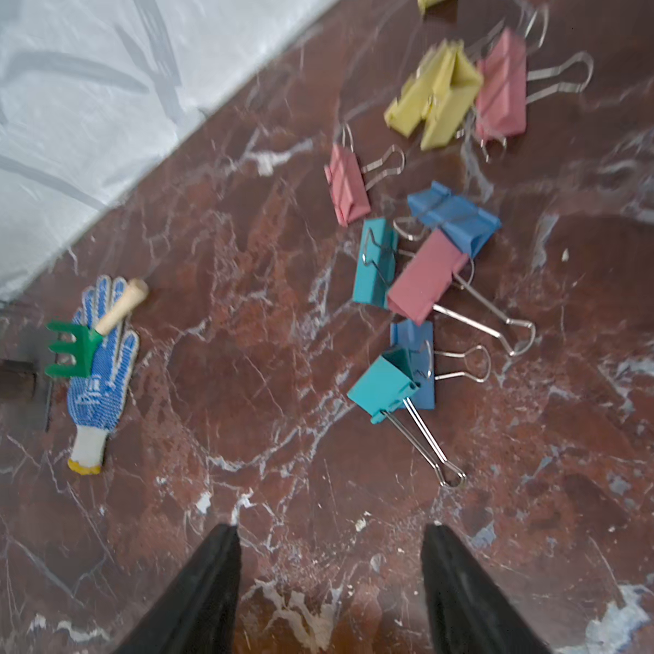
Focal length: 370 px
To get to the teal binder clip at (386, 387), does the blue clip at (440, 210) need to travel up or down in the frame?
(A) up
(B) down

B

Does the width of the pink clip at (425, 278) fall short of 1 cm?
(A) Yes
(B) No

B

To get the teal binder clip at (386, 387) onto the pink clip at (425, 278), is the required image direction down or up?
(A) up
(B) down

A

